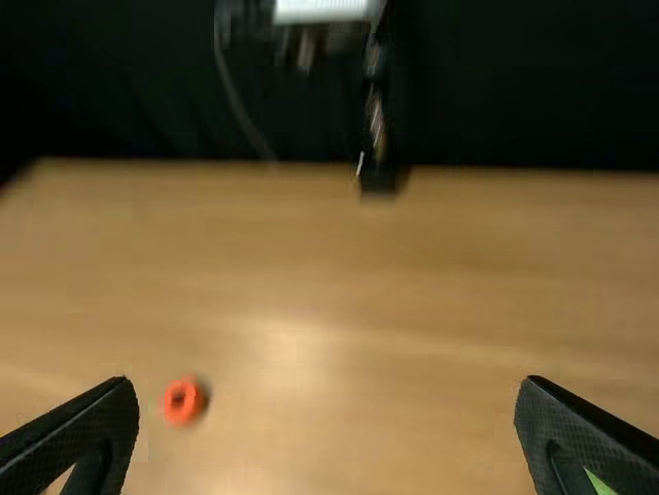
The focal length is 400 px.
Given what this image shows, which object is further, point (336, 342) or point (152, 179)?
point (152, 179)

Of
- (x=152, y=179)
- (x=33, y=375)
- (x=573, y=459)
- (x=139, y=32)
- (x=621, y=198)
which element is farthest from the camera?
(x=152, y=179)

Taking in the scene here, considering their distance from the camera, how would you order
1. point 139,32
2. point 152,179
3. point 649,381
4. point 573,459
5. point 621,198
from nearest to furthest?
1. point 573,459
2. point 649,381
3. point 621,198
4. point 139,32
5. point 152,179

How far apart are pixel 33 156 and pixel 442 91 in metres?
0.747

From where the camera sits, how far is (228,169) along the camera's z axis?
602 mm

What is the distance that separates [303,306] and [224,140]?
0.384m

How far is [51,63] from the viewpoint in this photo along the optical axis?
0.651 m

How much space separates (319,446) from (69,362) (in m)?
0.325

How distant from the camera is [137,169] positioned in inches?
25.76

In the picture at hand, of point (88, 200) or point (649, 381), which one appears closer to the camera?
point (649, 381)

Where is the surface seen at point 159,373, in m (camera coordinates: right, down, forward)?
(-0.182, 0.138, 0.440)

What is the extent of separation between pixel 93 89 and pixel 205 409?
58.1 centimetres

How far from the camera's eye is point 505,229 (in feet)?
1.454

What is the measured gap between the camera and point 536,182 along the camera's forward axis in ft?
1.537

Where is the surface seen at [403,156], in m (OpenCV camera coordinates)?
(0.122, -0.142, 0.607)

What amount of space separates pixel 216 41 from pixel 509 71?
38.2cm

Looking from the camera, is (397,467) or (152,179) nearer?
(397,467)

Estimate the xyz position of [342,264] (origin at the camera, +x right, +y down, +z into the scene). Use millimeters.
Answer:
(22, 17, 466)

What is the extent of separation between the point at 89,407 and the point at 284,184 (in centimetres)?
49.7

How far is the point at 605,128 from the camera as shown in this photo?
0.505 metres

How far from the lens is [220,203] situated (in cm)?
56.6

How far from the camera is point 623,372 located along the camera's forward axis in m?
0.342

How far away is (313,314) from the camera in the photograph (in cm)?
43.9
